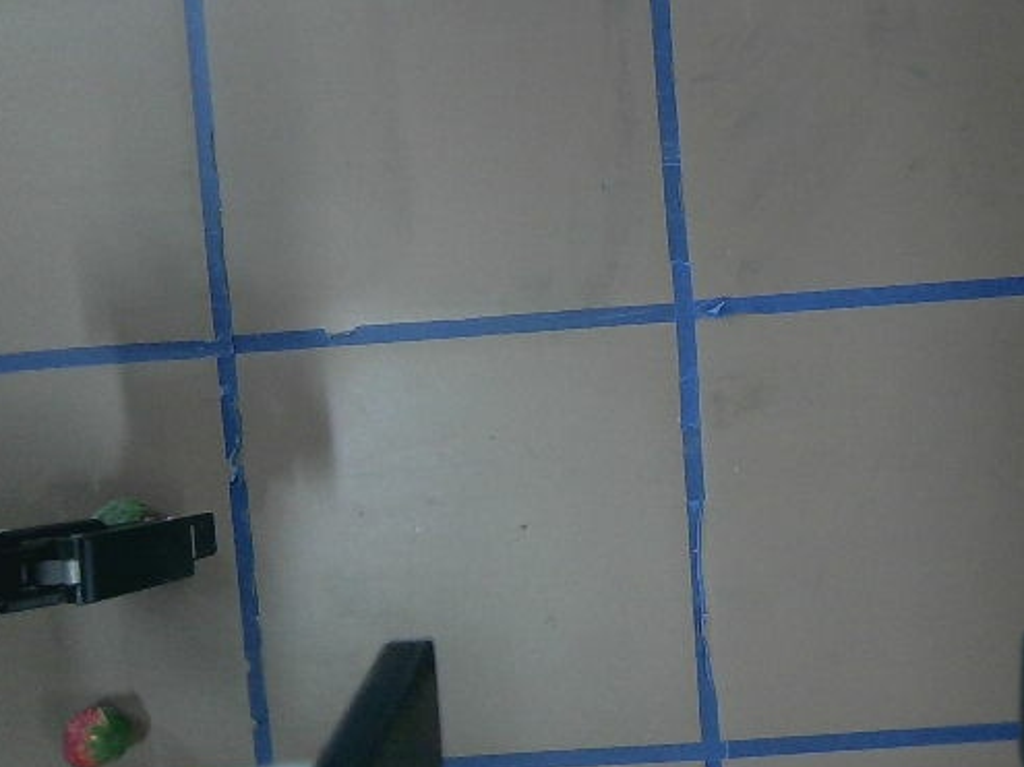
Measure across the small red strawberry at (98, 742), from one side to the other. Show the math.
Real size ≈ 3.0 cm
Edges: (82, 710), (108, 762)
Size in the image = √((108 - 82)² + (762 - 710)²) = 58 px
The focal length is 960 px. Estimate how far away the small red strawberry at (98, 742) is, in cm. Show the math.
Depth = focal length · real size / size in the image = 960 · 3.0 / 58 = 49.7 cm
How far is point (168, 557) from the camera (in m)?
0.44
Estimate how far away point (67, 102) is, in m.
0.50
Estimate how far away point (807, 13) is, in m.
0.49
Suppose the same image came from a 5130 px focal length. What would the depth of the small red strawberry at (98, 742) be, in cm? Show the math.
Depth = focal length · real size / size in the image = 5130 · 3.0 / 58 = 265.3 cm
